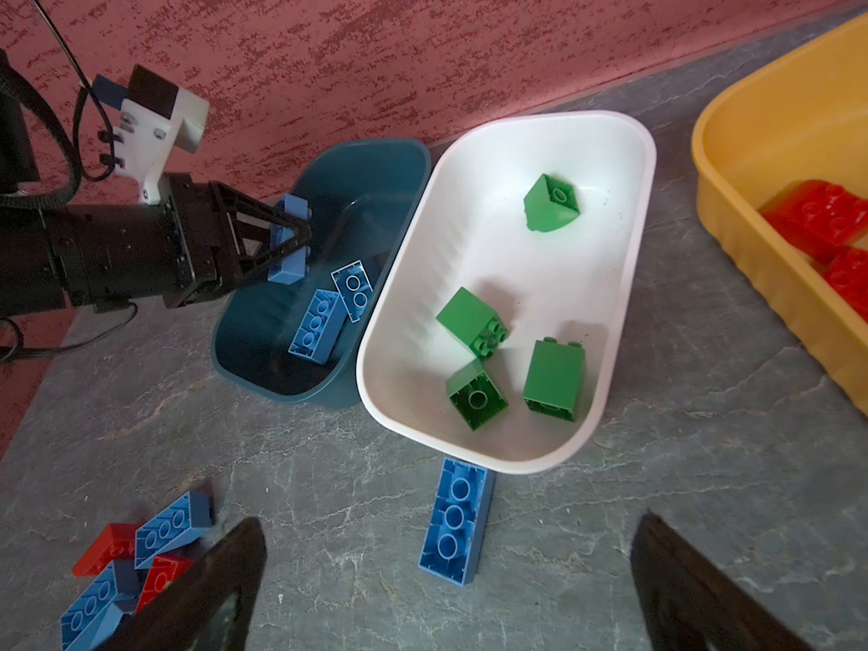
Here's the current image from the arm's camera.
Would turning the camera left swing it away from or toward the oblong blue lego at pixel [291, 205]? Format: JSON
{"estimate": "toward"}

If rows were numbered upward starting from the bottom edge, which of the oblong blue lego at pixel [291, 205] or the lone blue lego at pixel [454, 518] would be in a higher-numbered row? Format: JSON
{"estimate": "the oblong blue lego"}

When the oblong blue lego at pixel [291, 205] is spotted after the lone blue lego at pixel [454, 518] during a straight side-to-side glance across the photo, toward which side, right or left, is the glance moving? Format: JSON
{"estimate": "left"}

